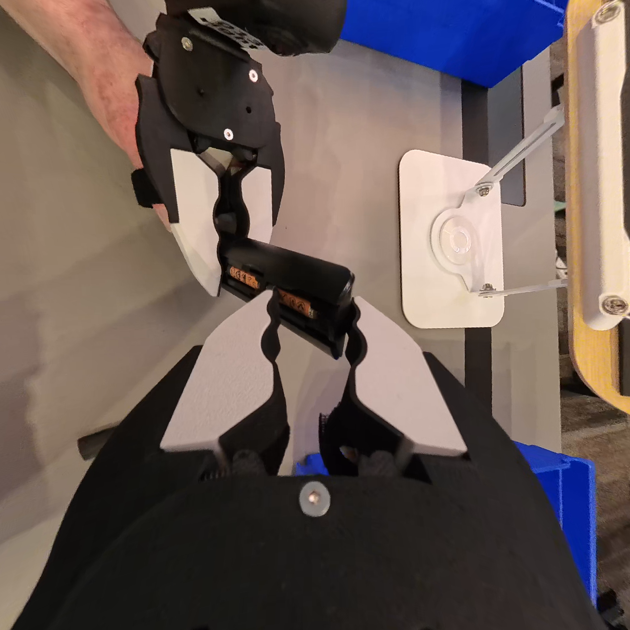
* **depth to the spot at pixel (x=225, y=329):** 10cm
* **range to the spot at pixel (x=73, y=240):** 23cm
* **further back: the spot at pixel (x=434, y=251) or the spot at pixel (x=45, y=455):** the spot at pixel (x=434, y=251)
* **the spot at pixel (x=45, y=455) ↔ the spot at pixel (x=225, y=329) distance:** 25cm
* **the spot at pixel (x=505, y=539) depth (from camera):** 5cm
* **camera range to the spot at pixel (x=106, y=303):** 23cm
